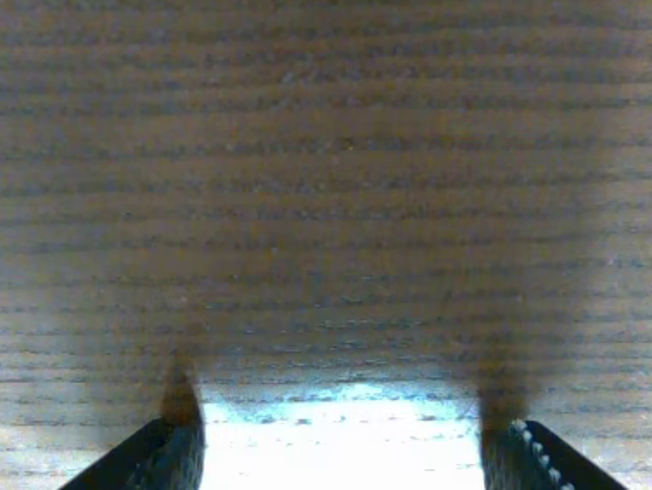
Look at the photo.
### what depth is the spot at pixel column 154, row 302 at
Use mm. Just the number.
88

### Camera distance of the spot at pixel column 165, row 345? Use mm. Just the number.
91

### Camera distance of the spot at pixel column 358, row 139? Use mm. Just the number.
81

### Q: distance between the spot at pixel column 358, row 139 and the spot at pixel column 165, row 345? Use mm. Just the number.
45

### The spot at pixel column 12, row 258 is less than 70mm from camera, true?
No

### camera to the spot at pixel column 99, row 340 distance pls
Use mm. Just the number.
90

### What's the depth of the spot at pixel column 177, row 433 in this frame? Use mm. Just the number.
92

